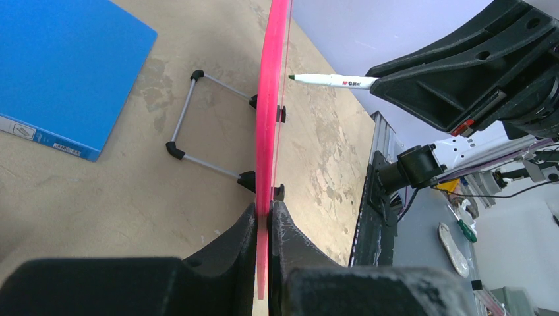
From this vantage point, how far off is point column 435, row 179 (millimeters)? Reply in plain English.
Depth: 580 millimetres.
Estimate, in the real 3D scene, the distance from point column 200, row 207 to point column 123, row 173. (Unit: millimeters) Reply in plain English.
Roughly 91 millimetres in a straight line.
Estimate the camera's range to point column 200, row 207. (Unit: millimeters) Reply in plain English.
Somewhere near 338 millimetres.
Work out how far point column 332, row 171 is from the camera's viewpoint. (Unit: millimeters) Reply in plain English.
I'd estimate 576 millimetres.
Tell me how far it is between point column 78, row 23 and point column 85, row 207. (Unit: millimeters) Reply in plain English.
Around 208 millimetres, point to point.
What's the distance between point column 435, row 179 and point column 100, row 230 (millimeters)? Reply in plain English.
roughly 579 millimetres
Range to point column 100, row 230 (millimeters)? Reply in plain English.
258 millimetres, roughly.
